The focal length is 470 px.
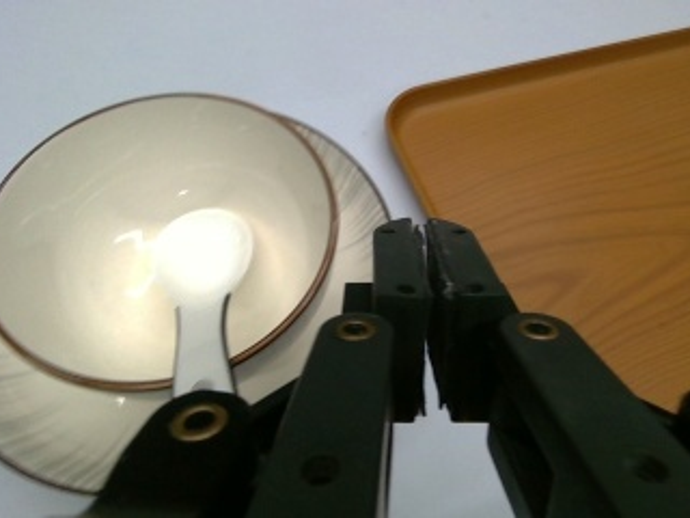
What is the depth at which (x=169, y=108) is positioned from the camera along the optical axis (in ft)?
0.612

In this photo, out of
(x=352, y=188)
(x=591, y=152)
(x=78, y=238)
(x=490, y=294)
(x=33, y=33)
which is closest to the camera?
(x=490, y=294)

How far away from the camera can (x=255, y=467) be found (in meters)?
0.063

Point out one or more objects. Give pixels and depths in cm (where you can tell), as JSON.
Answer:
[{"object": "bowl", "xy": [147, 227], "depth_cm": 19.4}, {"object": "white spoon", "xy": [199, 281]}]

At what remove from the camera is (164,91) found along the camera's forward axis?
0.287 m

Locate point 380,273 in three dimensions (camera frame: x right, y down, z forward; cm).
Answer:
(0.7, 0.3, 9.0)

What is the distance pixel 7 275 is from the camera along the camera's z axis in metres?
0.157

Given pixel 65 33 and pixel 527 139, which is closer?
pixel 527 139

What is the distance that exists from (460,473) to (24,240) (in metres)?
0.179

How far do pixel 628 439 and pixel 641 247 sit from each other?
22.3 centimetres

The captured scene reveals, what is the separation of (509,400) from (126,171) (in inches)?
6.68

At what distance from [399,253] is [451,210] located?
15.5cm

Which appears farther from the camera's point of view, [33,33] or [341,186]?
[33,33]

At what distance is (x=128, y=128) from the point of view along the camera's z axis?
7.30 inches

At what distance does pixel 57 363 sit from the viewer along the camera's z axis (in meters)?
0.145

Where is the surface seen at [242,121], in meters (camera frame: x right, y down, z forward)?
(-0.039, -0.053, 0.186)

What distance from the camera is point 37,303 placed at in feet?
0.522

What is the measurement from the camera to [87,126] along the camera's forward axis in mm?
180
